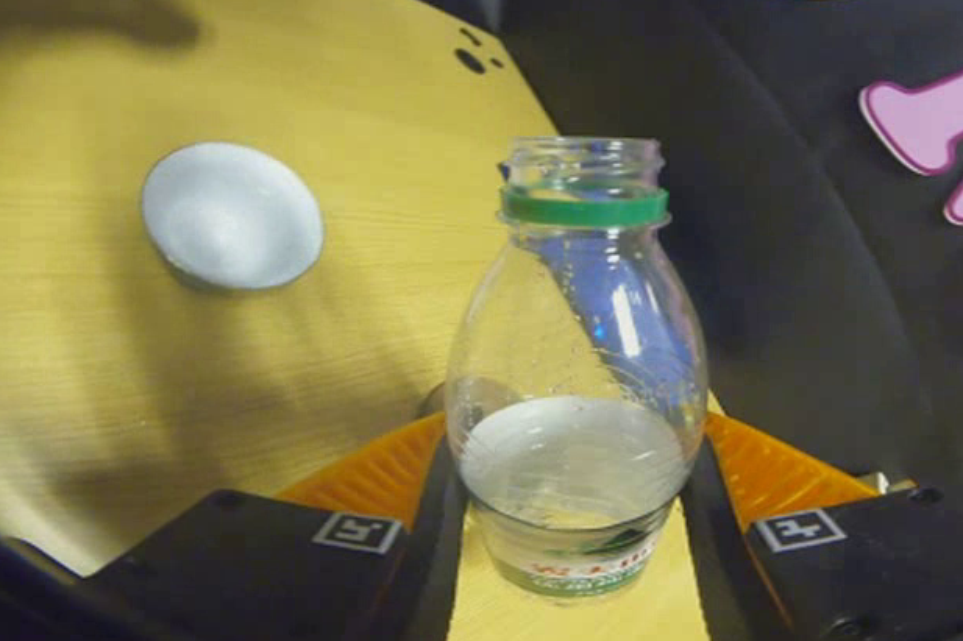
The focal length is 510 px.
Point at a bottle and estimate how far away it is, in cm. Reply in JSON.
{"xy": [579, 361], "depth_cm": 9.7}
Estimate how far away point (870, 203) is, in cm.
47.9
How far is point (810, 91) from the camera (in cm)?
49.6
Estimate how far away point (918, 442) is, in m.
0.455
